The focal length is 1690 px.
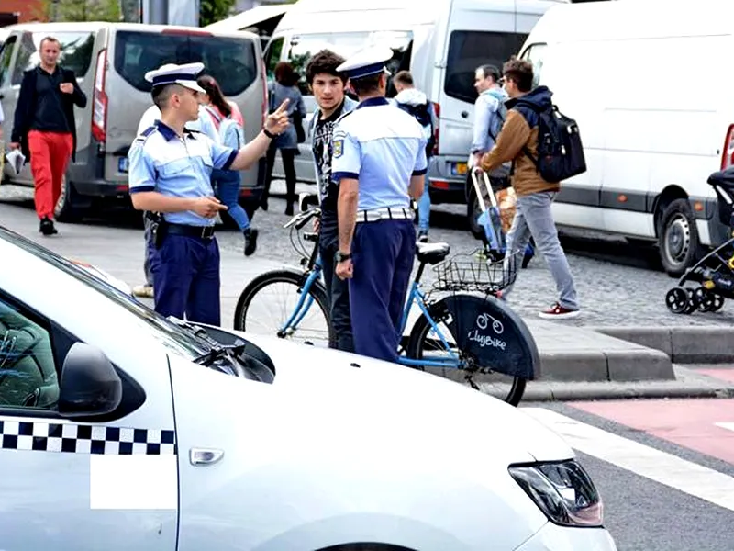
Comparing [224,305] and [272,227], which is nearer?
[224,305]

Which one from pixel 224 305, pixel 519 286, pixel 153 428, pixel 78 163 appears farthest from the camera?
pixel 78 163

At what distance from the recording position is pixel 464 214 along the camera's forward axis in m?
21.3

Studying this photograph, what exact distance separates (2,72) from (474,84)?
5230 millimetres

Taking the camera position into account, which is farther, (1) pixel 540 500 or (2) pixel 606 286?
(2) pixel 606 286

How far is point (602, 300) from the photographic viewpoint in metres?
13.3

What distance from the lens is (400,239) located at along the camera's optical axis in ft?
26.0

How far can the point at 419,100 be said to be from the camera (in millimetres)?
14532

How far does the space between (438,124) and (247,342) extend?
13.7 meters

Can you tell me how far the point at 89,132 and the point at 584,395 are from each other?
27.3 ft

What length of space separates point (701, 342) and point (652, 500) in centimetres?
435

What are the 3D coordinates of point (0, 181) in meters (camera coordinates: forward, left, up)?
(18.02, 3.86, 0.99)

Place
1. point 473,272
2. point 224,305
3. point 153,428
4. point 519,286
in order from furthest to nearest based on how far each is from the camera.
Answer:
point 519,286, point 224,305, point 473,272, point 153,428

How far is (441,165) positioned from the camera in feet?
60.1

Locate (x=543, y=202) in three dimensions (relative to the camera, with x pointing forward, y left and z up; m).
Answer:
(12.06, -1.26, 0.52)

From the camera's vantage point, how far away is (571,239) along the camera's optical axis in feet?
62.1

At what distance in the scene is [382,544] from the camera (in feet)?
12.7

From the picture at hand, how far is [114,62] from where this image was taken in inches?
649

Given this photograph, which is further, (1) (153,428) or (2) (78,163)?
(2) (78,163)

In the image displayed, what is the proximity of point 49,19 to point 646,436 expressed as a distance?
37684 millimetres

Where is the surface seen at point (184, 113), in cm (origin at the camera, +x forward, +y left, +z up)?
(766, 82, 73)

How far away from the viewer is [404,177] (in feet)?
25.8

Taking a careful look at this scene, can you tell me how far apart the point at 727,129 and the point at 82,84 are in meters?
6.40
